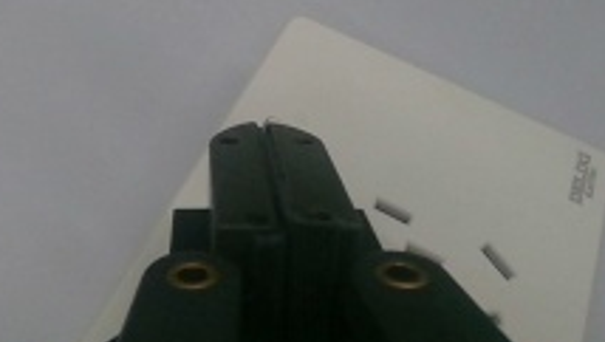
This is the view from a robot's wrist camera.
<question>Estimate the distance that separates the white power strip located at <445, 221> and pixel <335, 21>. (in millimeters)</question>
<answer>87 mm</answer>
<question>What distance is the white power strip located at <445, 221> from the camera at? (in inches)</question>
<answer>5.6 in</answer>
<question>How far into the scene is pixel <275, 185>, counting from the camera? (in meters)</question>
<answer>0.089 m</answer>
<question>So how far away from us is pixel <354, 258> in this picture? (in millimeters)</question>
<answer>80 mm</answer>
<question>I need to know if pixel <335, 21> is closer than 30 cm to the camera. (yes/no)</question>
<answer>yes</answer>
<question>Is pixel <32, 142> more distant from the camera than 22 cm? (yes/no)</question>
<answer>no</answer>
